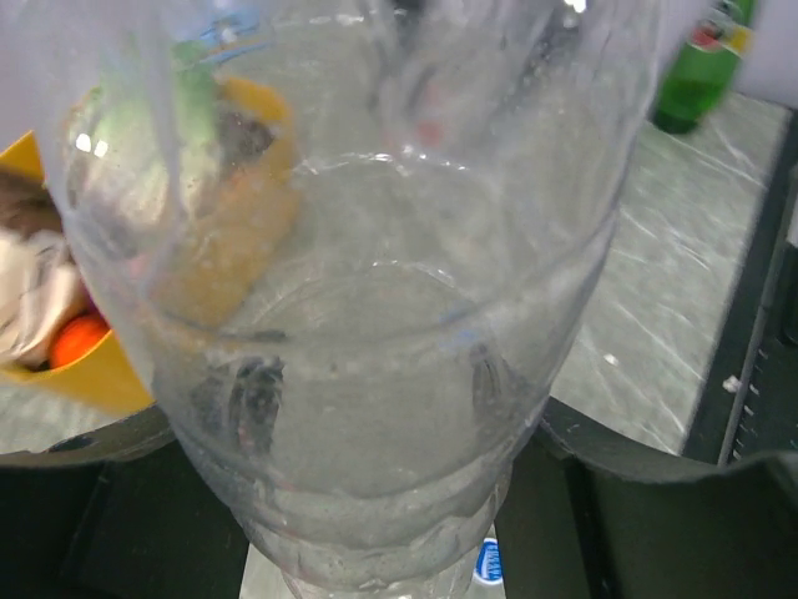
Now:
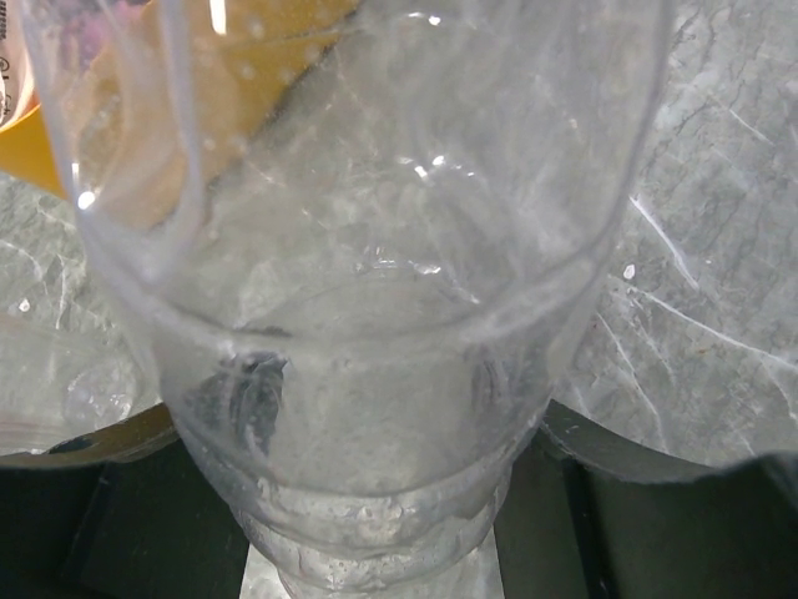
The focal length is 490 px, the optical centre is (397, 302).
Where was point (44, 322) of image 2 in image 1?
hidden
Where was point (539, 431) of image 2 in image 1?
on the gripper
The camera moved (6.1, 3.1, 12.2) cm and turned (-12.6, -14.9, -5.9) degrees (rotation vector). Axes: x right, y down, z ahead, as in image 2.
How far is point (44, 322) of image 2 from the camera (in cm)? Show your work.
Match in image 1: hidden, so can't triangulate
Estimated depth ≈ 33.5 cm
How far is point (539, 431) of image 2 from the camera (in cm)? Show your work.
Match in image 1: it moves with the camera, so can't triangulate
Estimated depth ≈ 9.1 cm
